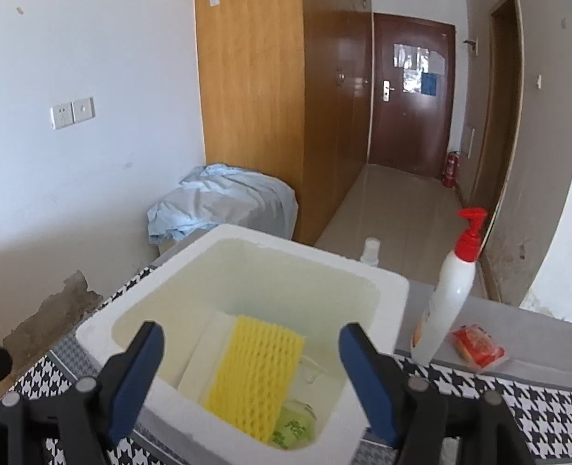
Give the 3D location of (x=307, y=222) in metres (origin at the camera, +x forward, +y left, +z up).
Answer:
(1.669, -0.127, 0.059)

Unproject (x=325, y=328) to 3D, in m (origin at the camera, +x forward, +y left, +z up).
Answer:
(0.240, -0.036, -0.083)

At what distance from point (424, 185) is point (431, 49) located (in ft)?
5.637

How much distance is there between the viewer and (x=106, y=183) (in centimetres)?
100.3

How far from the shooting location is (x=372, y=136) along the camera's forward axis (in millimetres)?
3498

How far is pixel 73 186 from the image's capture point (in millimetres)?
861

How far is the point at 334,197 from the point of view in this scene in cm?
217.0

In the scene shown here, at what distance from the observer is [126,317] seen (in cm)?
16.6

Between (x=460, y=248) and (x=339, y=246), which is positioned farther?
(x=339, y=246)

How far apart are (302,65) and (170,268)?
1.220 metres

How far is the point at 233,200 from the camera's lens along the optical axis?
1.257m

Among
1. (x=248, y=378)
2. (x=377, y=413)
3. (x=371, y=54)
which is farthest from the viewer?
(x=371, y=54)

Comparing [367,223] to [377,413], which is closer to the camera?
[377,413]

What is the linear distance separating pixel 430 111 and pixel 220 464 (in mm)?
3825

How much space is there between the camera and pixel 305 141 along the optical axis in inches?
52.70

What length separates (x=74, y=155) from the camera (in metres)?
0.832

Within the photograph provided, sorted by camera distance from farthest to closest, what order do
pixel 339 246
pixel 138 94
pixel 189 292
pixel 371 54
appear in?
pixel 371 54, pixel 339 246, pixel 138 94, pixel 189 292

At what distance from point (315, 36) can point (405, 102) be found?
8.021ft

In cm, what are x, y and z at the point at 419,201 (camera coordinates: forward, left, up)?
(269.8, -135.9, 32.8)

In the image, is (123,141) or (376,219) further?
(376,219)

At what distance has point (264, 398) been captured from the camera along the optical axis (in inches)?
7.26

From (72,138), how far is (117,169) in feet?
0.875

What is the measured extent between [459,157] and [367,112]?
126.7cm
